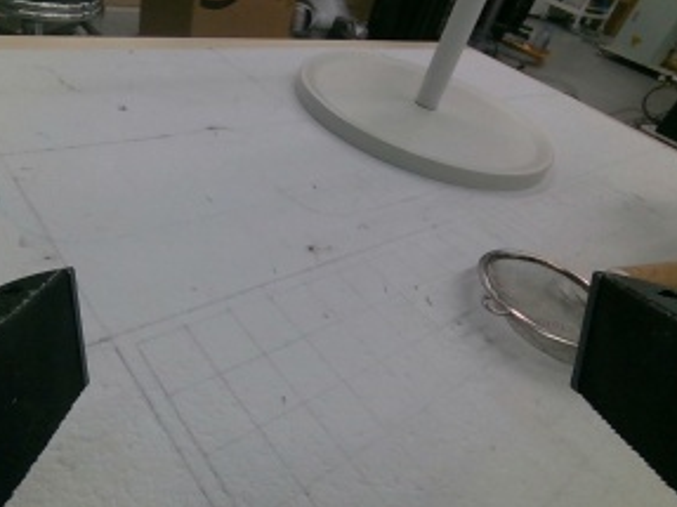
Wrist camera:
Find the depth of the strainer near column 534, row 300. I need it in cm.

Looks like 27 cm.

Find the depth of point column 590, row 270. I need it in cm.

Looks like 32 cm.

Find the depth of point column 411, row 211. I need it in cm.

Looks like 31 cm.

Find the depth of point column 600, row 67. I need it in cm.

Looks like 396 cm.

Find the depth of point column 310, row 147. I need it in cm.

Looks like 33 cm.

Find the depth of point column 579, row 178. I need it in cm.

Looks like 43 cm.

